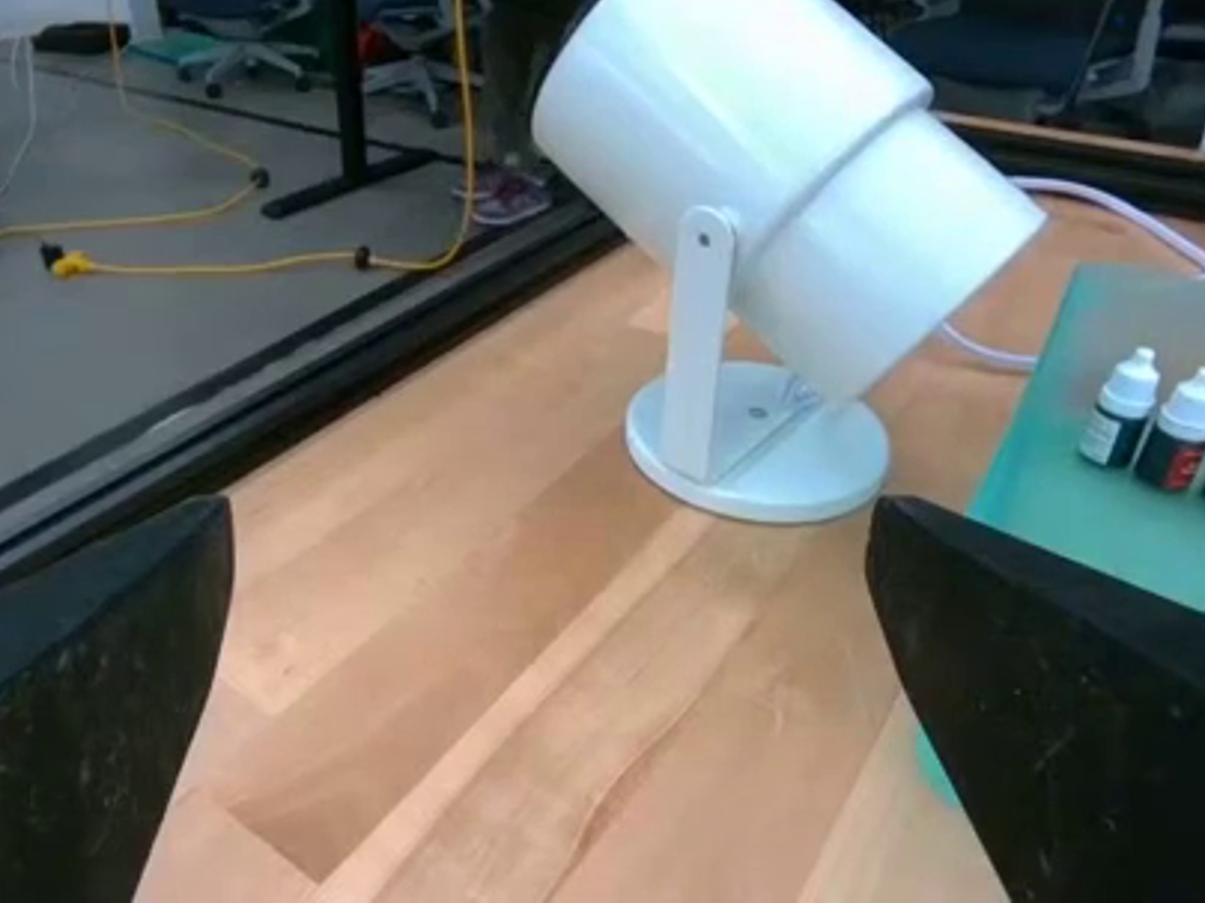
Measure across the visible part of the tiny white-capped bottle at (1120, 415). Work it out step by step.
Actual size ≈ 4.8 cm
Endpoints: (1101, 462), (1148, 349)
Size in pixels = sqrt((1148 - 1101)^2 + (462 - 349)^2) = 122 px
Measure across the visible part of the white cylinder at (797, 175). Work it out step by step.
Actual size ≈ 14.8 cm
Endpoints: (594, 0), (951, 308)
Size in pixels = sqrt((951 - 594)^2 + (308 - 0)^2) = 472 px
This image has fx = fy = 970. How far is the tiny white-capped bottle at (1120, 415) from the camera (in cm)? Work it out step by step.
Distance = focal length * actual size / size in pixels = 970 * 4.8 / 122 = 38.2 cm
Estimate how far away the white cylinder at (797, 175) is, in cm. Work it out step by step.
Distance = focal length * actual size / size in pixels = 970 * 14.8 / 472 = 30.4 cm
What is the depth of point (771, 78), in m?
0.299
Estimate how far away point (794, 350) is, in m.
0.328
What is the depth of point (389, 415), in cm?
44.0
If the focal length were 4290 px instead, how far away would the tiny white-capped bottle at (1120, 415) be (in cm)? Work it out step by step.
Distance = focal length * actual size / size in pixels = 4290 * 4.8 / 122 = 168.8 cm
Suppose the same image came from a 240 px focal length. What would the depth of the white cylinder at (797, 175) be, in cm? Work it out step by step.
Distance = focal length * actual size / size in pixels = 240 * 14.8 / 472 = 7.5 cm
